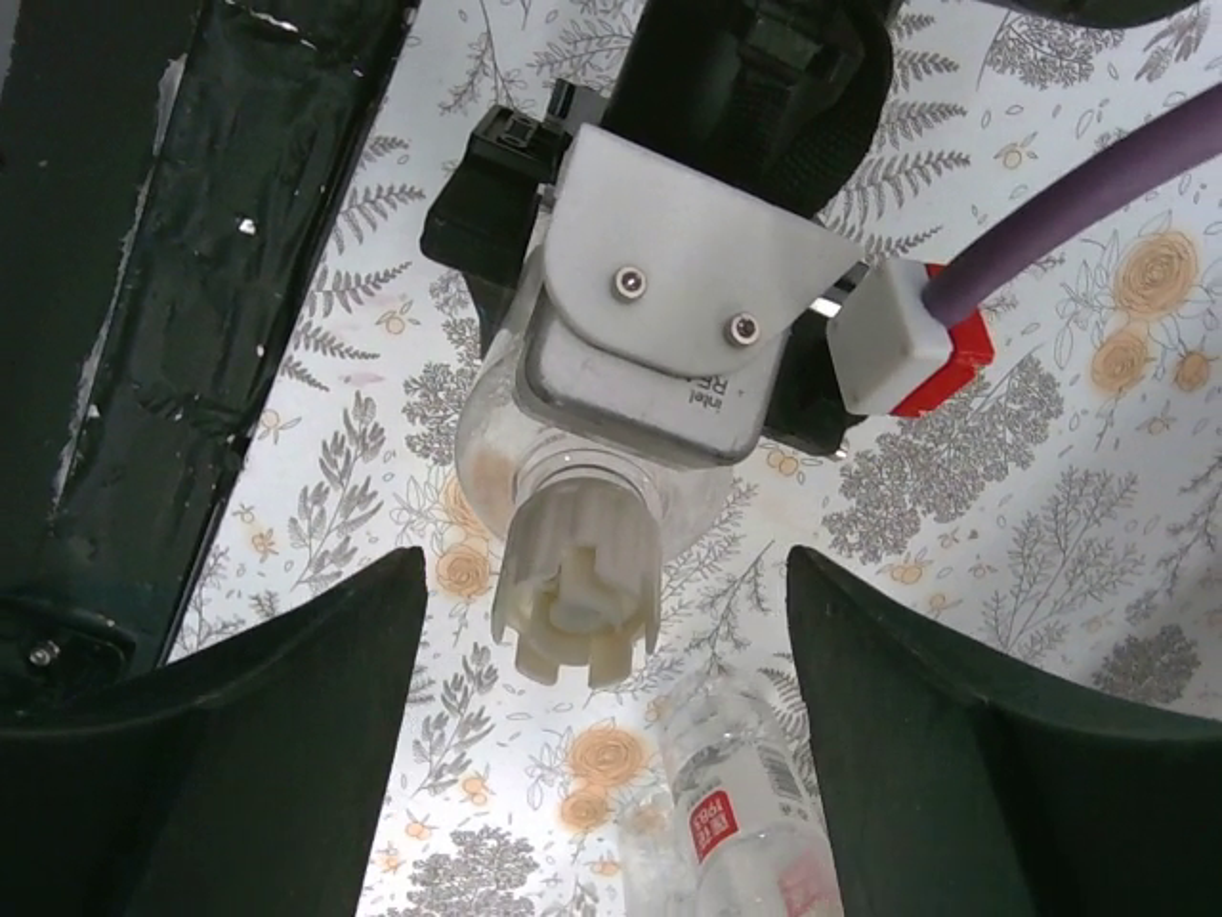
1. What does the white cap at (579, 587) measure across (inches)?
1.2 inches
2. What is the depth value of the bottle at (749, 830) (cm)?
30.9 centimeters
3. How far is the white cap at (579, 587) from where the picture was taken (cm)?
13.3 centimeters
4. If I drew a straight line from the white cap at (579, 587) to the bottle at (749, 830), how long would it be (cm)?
22.7 centimeters
